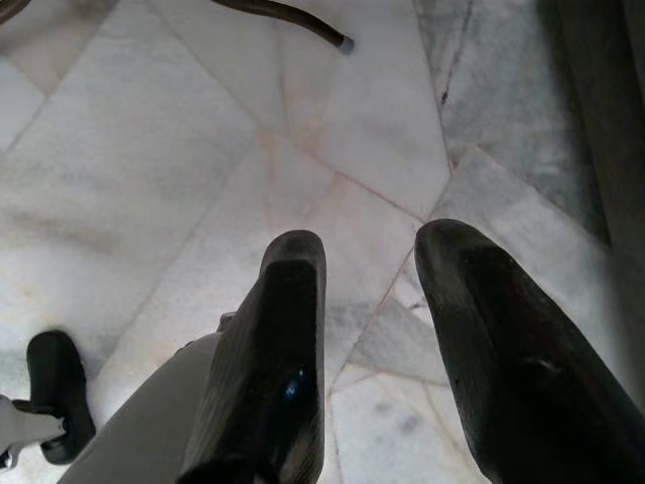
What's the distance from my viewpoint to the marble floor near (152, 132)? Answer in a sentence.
The camera is 660 mm from the marble floor near (152, 132).
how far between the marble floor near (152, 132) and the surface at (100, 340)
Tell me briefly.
roughly 338 mm
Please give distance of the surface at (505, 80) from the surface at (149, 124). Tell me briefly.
613 mm or so.
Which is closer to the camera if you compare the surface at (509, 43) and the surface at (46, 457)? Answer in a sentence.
The closer one is the surface at (46, 457).
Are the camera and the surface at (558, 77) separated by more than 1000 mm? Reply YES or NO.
NO
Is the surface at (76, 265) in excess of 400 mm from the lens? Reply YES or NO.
YES
